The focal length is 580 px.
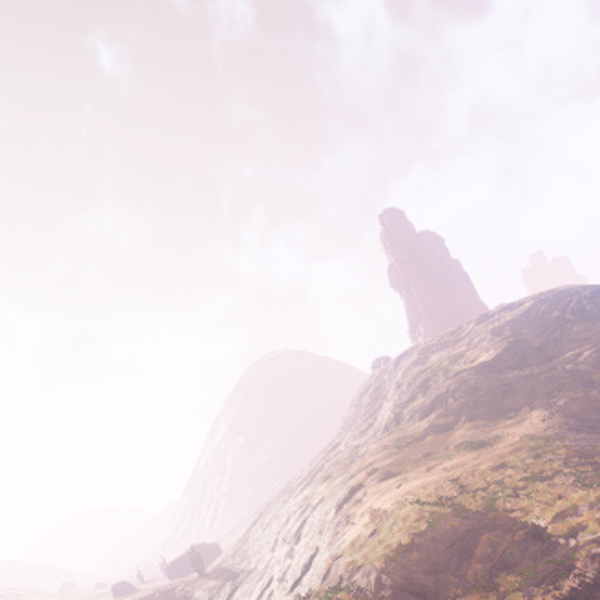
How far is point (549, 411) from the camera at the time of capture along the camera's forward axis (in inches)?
1935

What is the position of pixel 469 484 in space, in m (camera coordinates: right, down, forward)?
(9.66, 11.10, 35.02)

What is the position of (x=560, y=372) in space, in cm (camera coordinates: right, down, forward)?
(2227, 705, 5511)

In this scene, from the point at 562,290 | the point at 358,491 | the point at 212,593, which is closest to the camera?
the point at 358,491

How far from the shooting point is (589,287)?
71.7 metres

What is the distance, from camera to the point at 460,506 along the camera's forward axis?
32238 mm

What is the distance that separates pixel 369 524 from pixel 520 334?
38.3 meters

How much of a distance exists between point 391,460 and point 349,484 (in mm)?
3897

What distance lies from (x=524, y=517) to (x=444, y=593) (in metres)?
6.55

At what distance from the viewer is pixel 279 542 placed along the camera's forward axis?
53073 mm

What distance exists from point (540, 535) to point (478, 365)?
3580 cm

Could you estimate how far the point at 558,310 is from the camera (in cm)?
6891

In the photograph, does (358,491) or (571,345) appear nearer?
(358,491)

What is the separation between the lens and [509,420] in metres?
50.2

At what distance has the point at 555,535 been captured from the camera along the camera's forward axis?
2753 centimetres

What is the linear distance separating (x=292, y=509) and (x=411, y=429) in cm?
1502

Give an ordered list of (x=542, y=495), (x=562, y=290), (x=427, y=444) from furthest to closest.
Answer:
1. (x=562, y=290)
2. (x=427, y=444)
3. (x=542, y=495)

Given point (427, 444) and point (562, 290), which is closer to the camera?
point (427, 444)

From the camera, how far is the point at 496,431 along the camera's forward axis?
157 feet

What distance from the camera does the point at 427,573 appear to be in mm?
26932

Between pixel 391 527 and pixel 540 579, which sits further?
pixel 391 527

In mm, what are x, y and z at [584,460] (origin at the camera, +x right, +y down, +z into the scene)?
(16171, 9730, 36063)

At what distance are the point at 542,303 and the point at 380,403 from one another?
2160 centimetres
